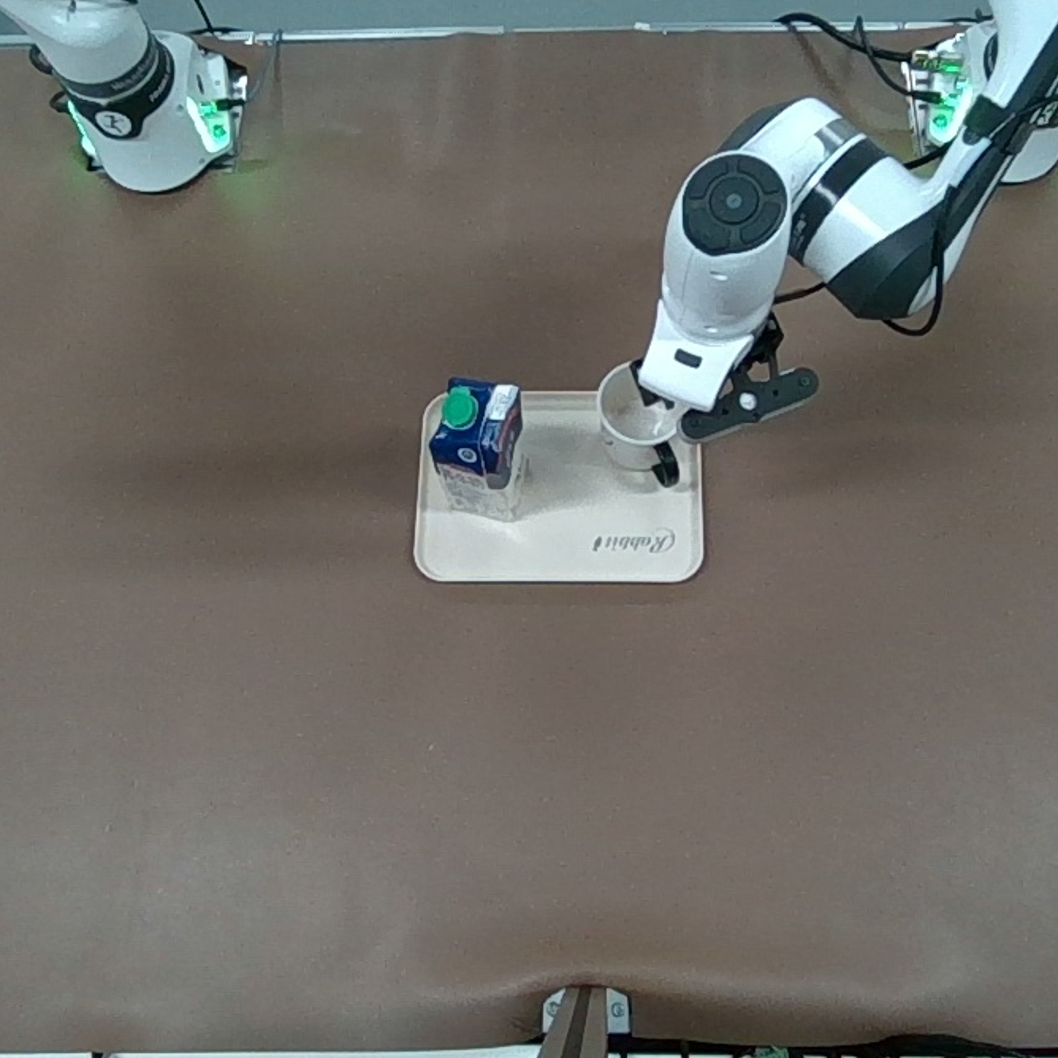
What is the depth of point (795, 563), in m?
1.10
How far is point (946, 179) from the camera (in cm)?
68.8
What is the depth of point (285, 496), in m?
1.14
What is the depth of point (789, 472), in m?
1.14
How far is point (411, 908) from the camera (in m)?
0.99
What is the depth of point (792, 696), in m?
1.06
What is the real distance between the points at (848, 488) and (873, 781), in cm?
30.8
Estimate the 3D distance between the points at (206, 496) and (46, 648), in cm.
22.4
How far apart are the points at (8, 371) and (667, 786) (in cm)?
87.7
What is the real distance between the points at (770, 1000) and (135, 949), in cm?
59.2
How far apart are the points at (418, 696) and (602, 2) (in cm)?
190.5
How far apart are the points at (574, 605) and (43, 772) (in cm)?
55.7
